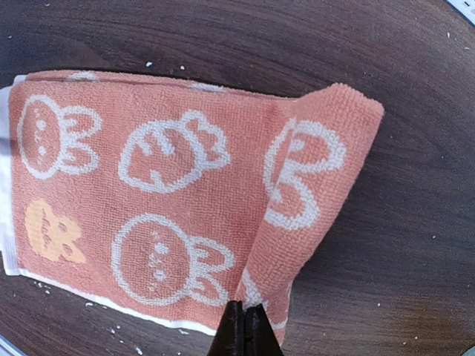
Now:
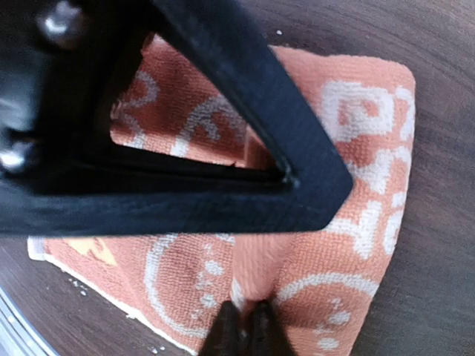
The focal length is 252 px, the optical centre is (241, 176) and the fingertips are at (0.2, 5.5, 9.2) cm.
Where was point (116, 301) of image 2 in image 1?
[88, 294]
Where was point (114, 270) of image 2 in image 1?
[83, 266]
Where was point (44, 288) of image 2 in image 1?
[11, 296]
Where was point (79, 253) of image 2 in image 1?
[51, 260]
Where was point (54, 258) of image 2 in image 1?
[28, 271]
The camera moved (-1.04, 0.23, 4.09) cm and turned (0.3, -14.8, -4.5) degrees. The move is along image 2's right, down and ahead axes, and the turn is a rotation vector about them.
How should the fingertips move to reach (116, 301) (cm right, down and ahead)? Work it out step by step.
Same point in image 1: (88, 294)
Lens distortion: too large to triangulate
Depth ≈ 10.2 cm
Right of the camera ≈ -6.1 cm
Down from the camera ≈ 6.1 cm
Offset = (right, down, depth) − fingertips = (-6.1, 6.1, 10.2) − (0.2, 5.5, 9.2) = (-6.3, 0.6, 1.0) cm
Between the fingers? no
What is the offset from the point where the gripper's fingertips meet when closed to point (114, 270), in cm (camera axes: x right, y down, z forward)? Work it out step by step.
Same point in image 1: (83, 266)
Lens distortion: too large to triangulate
Depth ≈ 9.9 cm
Right of the camera ≈ -5.7 cm
Down from the camera ≈ 4.3 cm
Offset = (right, down, depth) − fingertips = (-5.7, 4.3, 9.9) − (0.2, 5.5, 9.2) = (-5.9, -1.2, 0.7) cm
Between the fingers? no
